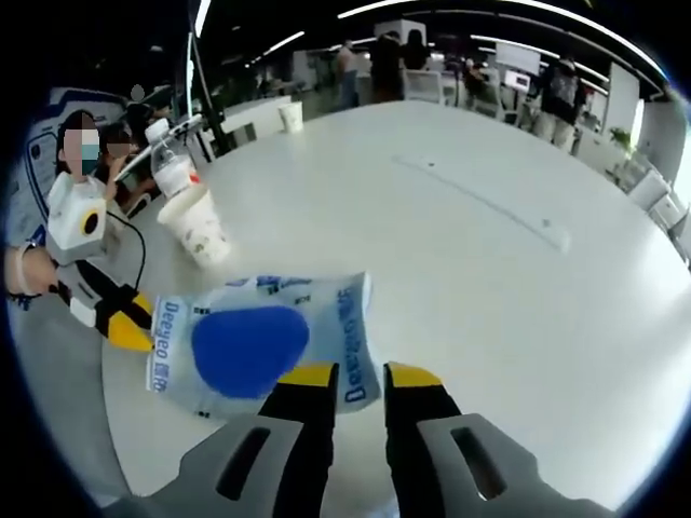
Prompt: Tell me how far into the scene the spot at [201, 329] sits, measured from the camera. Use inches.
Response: 6.4 inches.

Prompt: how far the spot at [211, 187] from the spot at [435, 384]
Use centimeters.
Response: 48.8 centimeters.

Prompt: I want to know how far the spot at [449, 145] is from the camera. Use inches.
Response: 15.5 inches.

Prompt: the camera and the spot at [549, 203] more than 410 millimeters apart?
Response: No.

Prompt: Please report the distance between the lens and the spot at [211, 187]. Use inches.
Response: 14.9 inches.

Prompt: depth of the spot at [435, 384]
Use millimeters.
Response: 83 millimeters.

